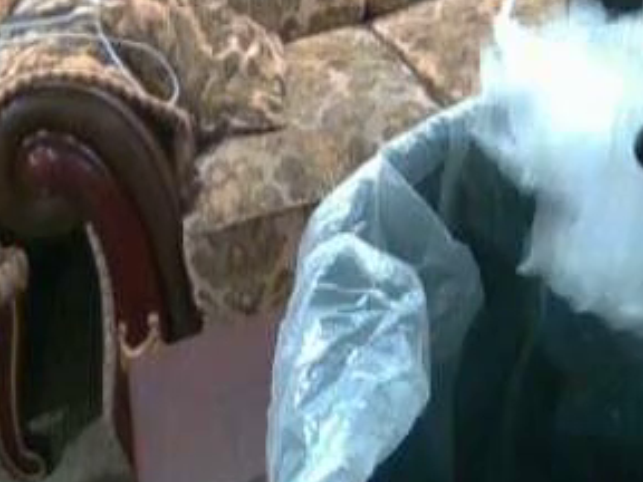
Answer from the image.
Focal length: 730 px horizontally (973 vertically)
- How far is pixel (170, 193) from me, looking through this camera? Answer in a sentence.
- From the look of it, pixel (170, 193) is 1.24 meters from the camera.
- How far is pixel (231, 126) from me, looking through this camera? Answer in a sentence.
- From the look of it, pixel (231, 126) is 1.36 meters from the camera.
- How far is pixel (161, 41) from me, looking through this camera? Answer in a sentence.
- From the look of it, pixel (161, 41) is 1.31 meters from the camera.
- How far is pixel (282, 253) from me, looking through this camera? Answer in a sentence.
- From the look of it, pixel (282, 253) is 1.26 meters from the camera.
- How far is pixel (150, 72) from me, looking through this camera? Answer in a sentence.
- From the look of it, pixel (150, 72) is 1.28 meters from the camera.
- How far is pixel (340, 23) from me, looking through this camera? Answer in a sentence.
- From the look of it, pixel (340, 23) is 1.77 meters from the camera.
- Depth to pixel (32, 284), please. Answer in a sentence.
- In camera coordinates, pixel (32, 284) has a depth of 1.32 meters.
